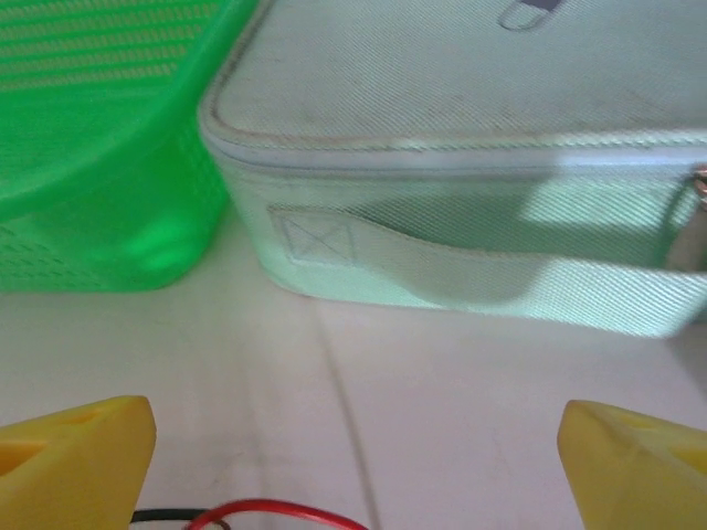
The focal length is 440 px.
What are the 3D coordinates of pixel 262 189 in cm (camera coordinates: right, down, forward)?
(-3.0, -2.6, 14.9)

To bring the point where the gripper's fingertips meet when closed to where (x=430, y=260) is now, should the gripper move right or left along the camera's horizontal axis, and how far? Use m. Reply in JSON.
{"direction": "right", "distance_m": 0.025}

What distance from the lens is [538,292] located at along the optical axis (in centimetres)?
14.4

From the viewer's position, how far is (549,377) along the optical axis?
165 millimetres

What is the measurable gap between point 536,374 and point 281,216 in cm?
11.4

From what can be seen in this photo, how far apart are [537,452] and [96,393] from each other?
0.181 meters

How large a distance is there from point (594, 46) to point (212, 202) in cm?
17.5

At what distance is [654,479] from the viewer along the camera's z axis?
0.067m

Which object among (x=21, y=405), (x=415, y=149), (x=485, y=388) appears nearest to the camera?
(x=415, y=149)

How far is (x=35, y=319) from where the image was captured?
0.728 ft

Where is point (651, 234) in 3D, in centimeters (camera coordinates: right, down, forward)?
(8.9, -0.9, 12.8)

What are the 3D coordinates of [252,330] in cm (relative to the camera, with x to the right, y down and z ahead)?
(-4.5, 3.0, 19.8)

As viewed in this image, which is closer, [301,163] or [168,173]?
[301,163]

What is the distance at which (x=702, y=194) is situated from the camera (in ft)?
0.382

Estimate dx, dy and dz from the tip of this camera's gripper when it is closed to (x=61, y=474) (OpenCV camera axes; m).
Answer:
(-0.047, -0.001, -0.027)

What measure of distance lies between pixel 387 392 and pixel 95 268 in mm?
135

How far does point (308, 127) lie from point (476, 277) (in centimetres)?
7.3

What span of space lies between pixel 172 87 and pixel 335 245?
7.9 centimetres

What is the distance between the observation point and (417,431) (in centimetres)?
16.0

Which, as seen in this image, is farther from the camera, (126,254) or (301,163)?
(126,254)

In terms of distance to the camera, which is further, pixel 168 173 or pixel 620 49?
pixel 168 173

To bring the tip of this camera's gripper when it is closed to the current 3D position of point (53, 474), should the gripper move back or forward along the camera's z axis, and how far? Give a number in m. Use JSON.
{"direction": "back", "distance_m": 0.028}

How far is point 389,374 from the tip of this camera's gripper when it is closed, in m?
0.083

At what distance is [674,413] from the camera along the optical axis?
0.493 feet

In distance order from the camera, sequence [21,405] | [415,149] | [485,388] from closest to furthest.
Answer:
[415,149] < [485,388] < [21,405]

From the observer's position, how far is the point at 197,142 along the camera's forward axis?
185 millimetres

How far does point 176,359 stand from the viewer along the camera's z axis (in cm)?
19.5
